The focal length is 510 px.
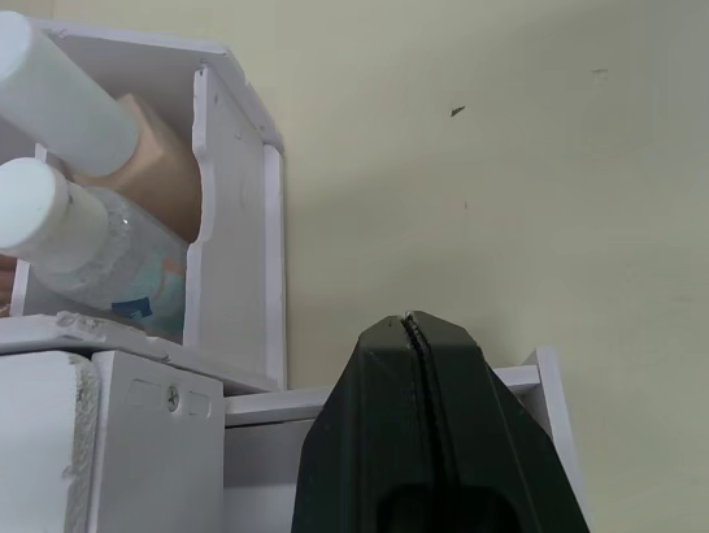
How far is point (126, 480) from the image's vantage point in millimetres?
91

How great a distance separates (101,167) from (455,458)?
13.7 cm

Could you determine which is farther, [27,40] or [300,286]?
[300,286]

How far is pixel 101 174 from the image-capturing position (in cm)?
15.2

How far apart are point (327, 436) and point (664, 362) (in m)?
0.152

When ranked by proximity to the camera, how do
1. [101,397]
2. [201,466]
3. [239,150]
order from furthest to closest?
[239,150] > [201,466] > [101,397]

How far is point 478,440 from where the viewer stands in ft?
0.198

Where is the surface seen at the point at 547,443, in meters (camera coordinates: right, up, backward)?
(0.024, -0.022, -0.064)

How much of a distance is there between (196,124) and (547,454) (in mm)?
147

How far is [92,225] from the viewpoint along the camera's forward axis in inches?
5.12

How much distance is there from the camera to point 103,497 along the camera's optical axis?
0.086 meters

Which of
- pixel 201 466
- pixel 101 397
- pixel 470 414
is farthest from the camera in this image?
pixel 201 466

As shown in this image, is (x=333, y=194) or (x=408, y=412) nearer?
(x=408, y=412)

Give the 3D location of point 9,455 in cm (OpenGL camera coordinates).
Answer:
(-6.0, -3.3, -8.8)

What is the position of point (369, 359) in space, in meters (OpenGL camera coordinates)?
(0.002, -0.013, -0.072)

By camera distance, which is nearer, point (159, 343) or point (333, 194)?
point (159, 343)

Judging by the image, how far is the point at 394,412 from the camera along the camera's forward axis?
0.064 m

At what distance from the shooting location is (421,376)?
70 millimetres

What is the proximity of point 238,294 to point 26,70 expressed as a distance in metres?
0.085

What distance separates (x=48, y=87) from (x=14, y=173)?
30 mm

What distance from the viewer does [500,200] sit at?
203mm

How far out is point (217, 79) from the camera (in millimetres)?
180

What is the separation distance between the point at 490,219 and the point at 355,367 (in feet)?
0.473
